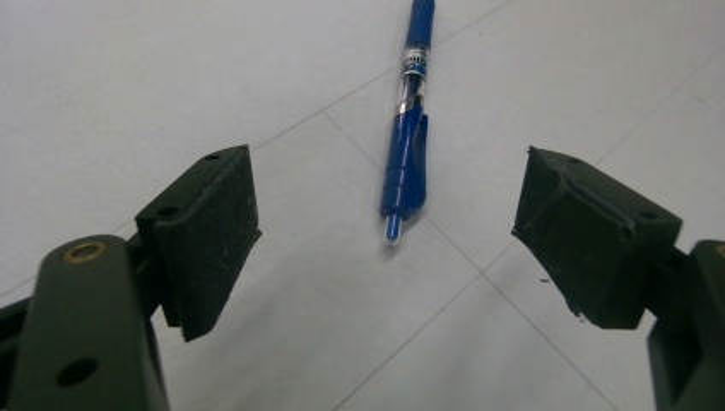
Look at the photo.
Depth check: is the surface at <642, 122> in front of the blue pen at <407, 144> from the camera's point of view?
no
which one closer to camera, the surface at <226, 346> or the surface at <55, 278>? Tell me briefly.
the surface at <55, 278>
How far away does the surface at <241, 213> sit from the point where this was shot? Tell me briefly.
Depth: 9.8 cm.
What is the depth value of the surface at <642, 345>? Answer in a sentence.
It's about 12.2 cm away.
Report the depth value at the surface at <361, 24>. Answer in a sentence.
I'd estimate 18.7 cm.
How far is it from the blue pen at <407, 144> over to the surface at <226, 346>? Tell me briefly.
About 9.4 cm apart.
